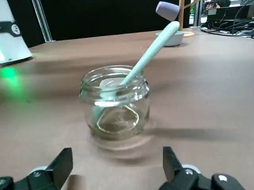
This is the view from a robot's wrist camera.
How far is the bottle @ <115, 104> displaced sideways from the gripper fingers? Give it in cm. Left by 0.4 cm
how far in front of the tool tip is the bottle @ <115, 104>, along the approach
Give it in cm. 0.8 cm
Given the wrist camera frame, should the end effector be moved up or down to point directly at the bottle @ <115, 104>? Up
